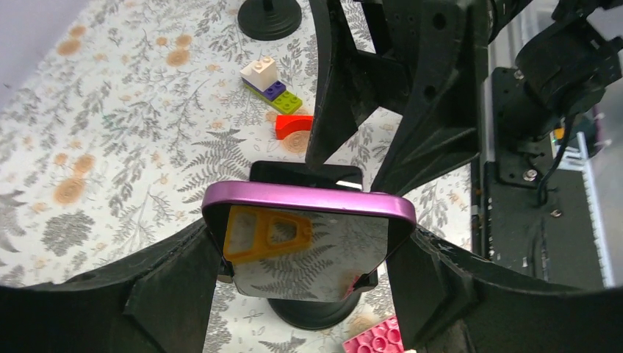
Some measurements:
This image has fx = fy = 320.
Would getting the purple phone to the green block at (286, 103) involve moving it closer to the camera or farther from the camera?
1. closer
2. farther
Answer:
2
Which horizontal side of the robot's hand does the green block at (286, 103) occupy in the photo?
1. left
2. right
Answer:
1
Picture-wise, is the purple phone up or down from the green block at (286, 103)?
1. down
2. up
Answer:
1
